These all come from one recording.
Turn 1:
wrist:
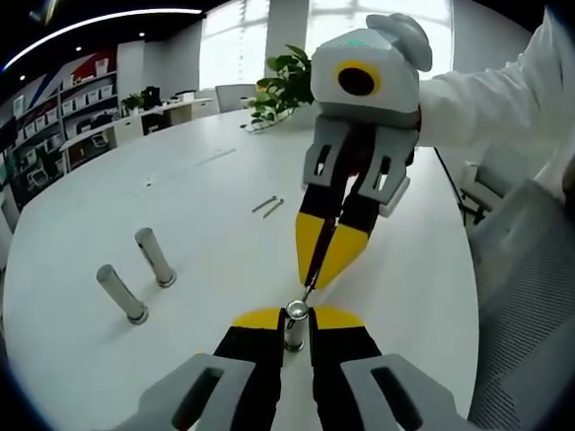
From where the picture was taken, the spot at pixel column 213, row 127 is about 78.6cm away.
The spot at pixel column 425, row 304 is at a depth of 17.5cm.
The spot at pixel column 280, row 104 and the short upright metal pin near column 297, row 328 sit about 76.0cm from each other.
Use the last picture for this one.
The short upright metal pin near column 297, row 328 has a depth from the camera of 12.0cm.
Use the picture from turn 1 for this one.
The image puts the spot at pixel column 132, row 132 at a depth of 194.3cm.
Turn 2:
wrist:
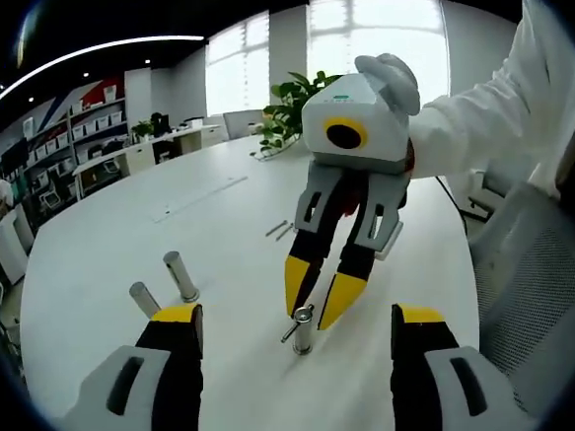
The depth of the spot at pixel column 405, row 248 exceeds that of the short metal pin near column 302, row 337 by 13.5cm.
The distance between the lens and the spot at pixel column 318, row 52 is 204.2cm.
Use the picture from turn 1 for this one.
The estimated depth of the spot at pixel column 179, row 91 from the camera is 364.4cm.
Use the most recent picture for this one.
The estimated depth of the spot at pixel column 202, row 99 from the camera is 362.2cm.
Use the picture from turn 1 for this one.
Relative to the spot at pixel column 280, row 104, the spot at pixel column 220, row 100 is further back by 67.7cm.
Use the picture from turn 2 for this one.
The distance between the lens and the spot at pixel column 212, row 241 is 32.5cm.
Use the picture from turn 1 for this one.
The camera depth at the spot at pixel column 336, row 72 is 10.0cm.
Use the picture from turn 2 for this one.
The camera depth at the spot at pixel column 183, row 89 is 384.6cm.
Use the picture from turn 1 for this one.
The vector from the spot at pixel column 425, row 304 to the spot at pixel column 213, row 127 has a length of 89.8cm.
